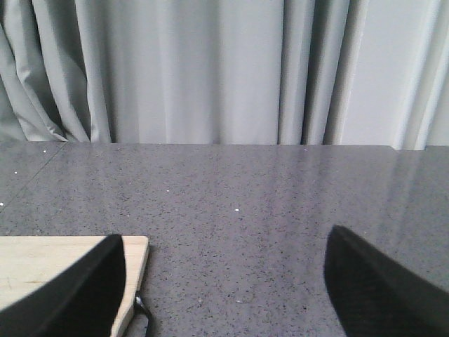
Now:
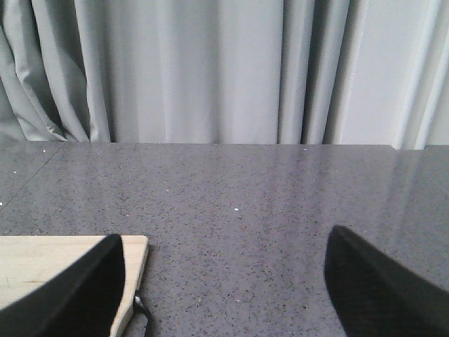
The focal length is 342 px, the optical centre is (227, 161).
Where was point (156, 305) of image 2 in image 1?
[156, 306]
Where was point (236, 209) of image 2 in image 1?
[237, 210]
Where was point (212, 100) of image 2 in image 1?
[213, 101]
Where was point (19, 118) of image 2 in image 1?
[19, 118]
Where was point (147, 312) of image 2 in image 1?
[148, 313]
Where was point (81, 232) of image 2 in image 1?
[82, 233]
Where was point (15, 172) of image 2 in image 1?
[15, 172]
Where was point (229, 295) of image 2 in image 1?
[229, 295]
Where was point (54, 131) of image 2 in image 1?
[54, 131]
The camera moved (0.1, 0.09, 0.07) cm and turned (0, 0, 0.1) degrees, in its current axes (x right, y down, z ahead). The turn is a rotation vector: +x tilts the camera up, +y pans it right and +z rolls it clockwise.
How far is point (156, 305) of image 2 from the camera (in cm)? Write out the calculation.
Match in image 1: (156, 306)
Lens distortion: small
With the camera's turn undone = (156, 306) rotated by (0, 0, -0.1) degrees = (156, 306)
Parallax in y = 306 − 305 = 1 px, too small to triangulate
Estimated depth ≈ 34.2 cm
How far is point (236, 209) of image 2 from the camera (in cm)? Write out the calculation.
Match in image 1: (237, 210)
Lens distortion: small
With the camera's turn undone = (237, 210) rotated by (0, 0, -0.1) degrees = (237, 210)
Parallax in x = 237 − 236 = 1 px, too small to triangulate
Estimated depth ≈ 49.6 cm
